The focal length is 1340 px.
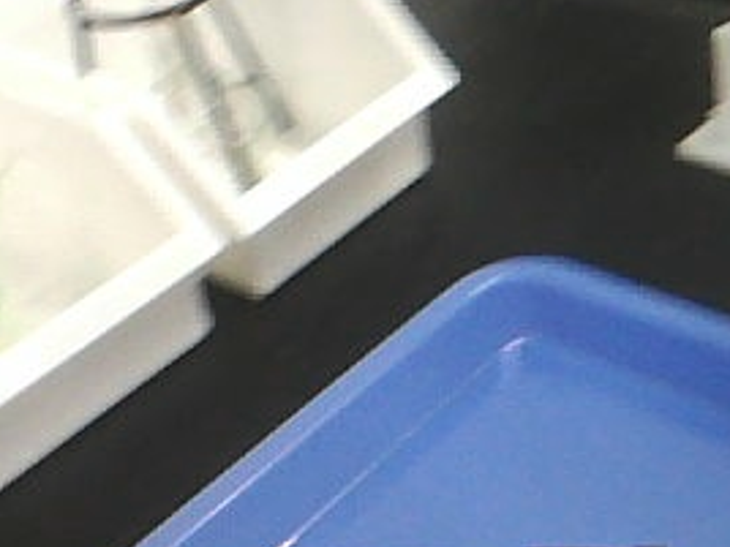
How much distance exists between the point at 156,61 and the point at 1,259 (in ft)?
0.408

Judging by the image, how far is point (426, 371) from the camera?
1.850ft

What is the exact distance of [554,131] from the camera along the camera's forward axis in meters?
0.739

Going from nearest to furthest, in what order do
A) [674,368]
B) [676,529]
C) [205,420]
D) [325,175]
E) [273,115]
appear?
[676,529] → [674,368] → [205,420] → [325,175] → [273,115]

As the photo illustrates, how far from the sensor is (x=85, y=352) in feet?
1.933

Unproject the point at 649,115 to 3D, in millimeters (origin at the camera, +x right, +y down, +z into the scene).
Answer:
(158, -87, 733)

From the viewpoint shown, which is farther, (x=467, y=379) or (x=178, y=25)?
(x=178, y=25)

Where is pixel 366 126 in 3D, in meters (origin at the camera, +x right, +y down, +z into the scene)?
(0.001, -0.072, 0.659)

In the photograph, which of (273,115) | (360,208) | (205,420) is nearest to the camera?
(205,420)

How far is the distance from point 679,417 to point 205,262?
0.219m

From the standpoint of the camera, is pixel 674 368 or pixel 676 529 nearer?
pixel 676 529

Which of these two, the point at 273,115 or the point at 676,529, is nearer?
the point at 676,529

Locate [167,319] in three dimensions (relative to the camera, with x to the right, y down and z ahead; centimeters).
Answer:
(-8.9, 2.2, 62.3)

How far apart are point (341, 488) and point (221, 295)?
0.540ft

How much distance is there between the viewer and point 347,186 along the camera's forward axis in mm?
678

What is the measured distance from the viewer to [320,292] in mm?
658

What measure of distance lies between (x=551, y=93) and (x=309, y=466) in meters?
0.331

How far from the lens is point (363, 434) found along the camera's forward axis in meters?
0.545

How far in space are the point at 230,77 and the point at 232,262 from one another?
0.135 metres

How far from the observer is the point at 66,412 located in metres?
0.599

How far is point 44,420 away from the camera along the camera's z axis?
591 millimetres

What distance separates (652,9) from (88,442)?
0.449 meters

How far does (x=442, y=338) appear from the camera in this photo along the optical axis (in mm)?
569
